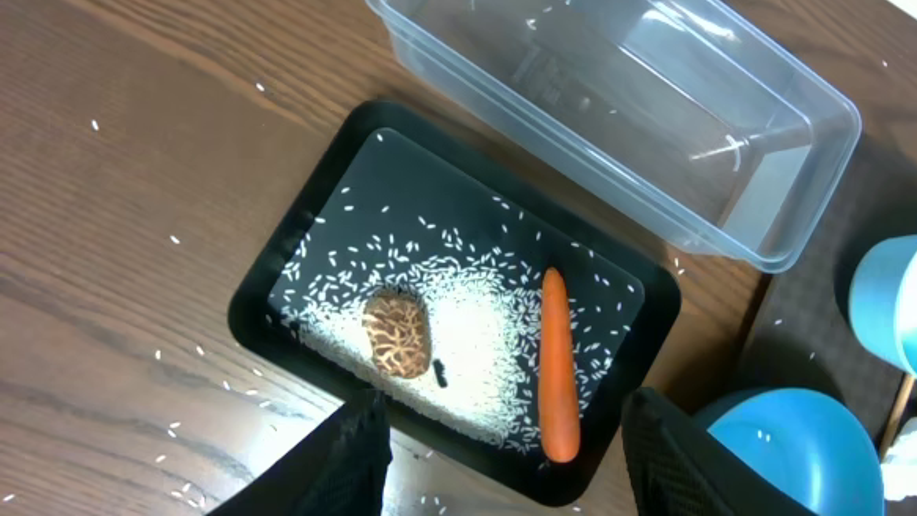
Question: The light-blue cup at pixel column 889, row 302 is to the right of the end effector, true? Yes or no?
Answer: yes

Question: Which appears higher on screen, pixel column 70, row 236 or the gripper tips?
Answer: pixel column 70, row 236

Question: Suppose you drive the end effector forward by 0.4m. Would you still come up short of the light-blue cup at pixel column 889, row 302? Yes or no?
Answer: no

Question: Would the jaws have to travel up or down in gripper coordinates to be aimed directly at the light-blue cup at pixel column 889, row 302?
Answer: down

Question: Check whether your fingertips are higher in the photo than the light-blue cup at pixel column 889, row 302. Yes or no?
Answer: no

